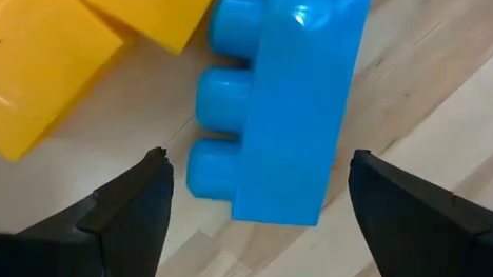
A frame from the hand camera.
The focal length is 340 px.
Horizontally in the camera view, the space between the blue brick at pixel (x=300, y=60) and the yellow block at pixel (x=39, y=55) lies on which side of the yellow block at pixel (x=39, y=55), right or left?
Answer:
right
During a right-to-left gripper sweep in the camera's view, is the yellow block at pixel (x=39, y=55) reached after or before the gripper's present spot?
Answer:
after
